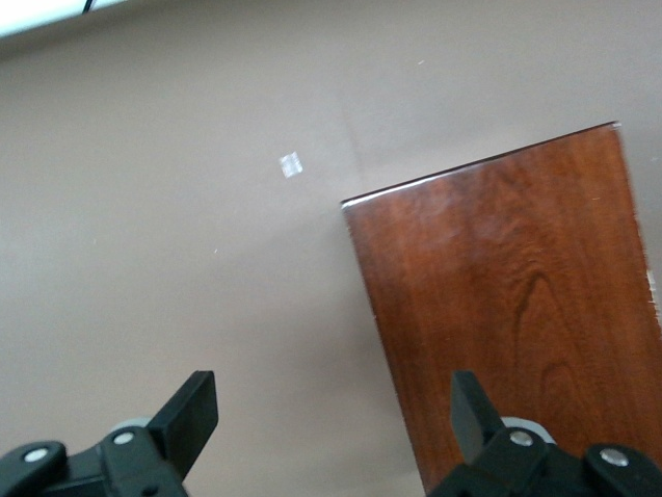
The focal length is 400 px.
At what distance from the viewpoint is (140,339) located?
2.004ft

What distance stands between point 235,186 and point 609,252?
46.0 cm

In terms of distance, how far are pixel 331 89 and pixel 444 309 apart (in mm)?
355

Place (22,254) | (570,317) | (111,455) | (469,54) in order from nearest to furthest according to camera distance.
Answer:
(111,455) < (570,317) < (469,54) < (22,254)

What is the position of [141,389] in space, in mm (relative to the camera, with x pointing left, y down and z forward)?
(292, 217, 618)

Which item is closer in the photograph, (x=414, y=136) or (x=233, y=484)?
(x=414, y=136)

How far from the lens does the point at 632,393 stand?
376 millimetres

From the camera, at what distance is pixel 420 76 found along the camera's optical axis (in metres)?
0.559

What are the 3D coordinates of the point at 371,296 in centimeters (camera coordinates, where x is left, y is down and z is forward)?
(-3.8, 4.5, 37.8)

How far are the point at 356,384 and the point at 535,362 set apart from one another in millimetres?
289

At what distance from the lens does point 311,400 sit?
0.607 meters

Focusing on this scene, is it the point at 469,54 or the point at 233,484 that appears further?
the point at 233,484

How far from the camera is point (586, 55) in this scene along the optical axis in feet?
1.788

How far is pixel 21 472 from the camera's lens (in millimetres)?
95

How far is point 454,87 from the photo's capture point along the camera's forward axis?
21.96 inches

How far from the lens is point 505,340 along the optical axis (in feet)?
1.232

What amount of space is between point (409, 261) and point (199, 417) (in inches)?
10.50

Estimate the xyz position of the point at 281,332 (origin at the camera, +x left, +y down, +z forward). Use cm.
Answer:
(7.4, 12.5, 60.0)

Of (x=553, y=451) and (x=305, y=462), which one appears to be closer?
(x=553, y=451)

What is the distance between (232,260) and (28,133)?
0.351 m

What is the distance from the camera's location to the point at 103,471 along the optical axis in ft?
0.325

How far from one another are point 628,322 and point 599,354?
1.54 inches

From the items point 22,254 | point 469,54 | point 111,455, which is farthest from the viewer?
point 22,254
